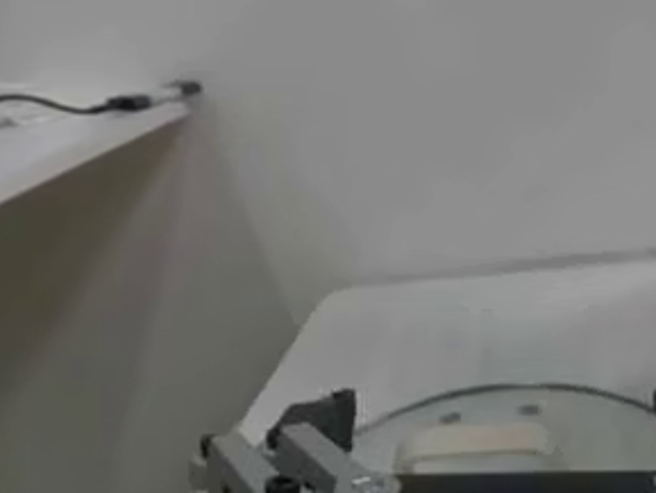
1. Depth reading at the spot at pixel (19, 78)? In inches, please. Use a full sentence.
Along the camera's viewing axis, the spot at pixel (19, 78) is 30.6 in out.
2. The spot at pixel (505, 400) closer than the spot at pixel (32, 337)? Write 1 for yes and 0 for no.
1
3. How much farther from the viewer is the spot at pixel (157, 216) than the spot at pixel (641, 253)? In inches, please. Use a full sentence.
Relative to the spot at pixel (641, 253), the spot at pixel (157, 216) is further back by 5.3 in.
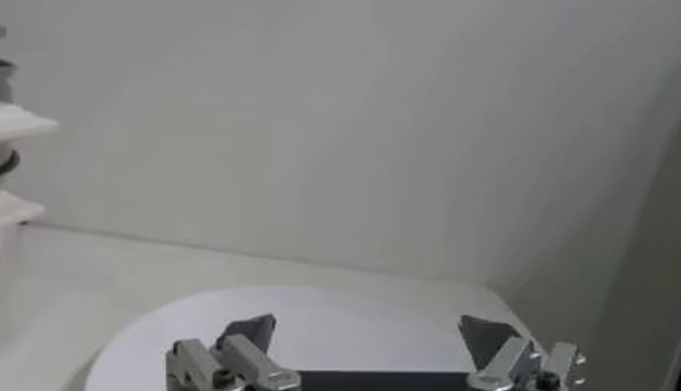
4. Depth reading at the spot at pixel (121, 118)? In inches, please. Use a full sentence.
Along the camera's viewing axis, the spot at pixel (121, 118) is 24.5 in out.
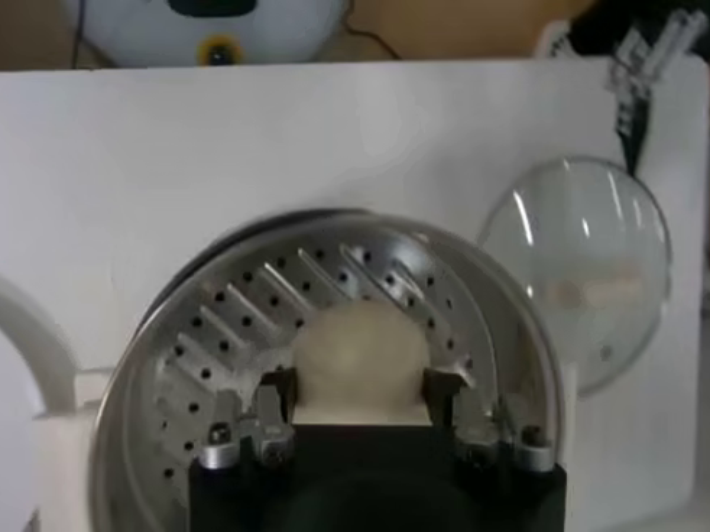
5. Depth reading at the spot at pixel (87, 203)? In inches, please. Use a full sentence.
Along the camera's viewing axis, the spot at pixel (87, 203) is 16.4 in out.
